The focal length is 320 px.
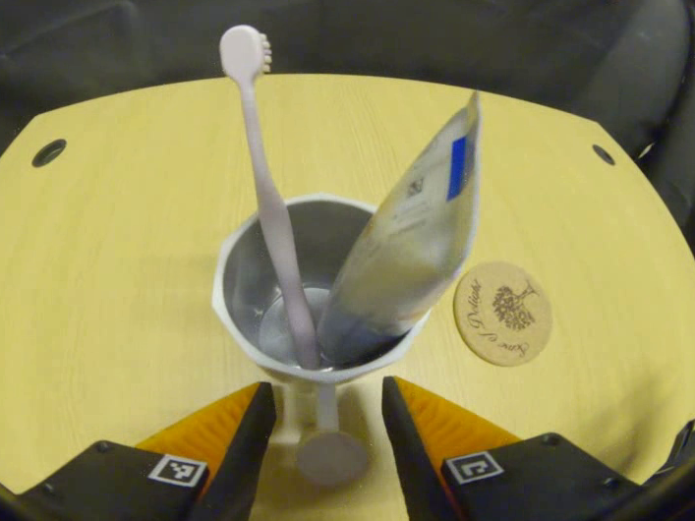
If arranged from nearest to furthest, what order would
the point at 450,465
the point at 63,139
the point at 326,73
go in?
the point at 450,465
the point at 63,139
the point at 326,73

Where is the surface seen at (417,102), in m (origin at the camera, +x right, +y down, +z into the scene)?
(0.101, -0.245, 0.378)

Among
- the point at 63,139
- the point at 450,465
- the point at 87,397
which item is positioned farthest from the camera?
the point at 63,139

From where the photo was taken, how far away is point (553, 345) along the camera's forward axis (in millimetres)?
216

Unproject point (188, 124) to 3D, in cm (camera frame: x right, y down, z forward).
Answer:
(-18.1, -17.8, 29.8)

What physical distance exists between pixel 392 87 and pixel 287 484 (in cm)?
51.5

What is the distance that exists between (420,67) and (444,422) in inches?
23.28

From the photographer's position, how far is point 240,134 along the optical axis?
29.5 centimetres

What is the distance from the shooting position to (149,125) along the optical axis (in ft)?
0.959

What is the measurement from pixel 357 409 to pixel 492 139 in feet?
1.253

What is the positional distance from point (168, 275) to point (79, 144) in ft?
0.933

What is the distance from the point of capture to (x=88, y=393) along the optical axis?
0.141 metres

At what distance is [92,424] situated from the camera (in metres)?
0.130

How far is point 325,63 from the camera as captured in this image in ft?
1.453

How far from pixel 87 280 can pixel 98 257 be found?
0.082 feet

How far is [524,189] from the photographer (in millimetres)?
307

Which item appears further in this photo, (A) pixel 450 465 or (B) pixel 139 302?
(B) pixel 139 302

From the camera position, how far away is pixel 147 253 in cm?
20.8

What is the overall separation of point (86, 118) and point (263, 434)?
0.504 m

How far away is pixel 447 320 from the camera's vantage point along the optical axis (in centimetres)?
21.6

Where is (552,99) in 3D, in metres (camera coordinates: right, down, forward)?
(0.475, -0.397, 0.508)

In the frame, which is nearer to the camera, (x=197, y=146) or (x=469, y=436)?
(x=469, y=436)
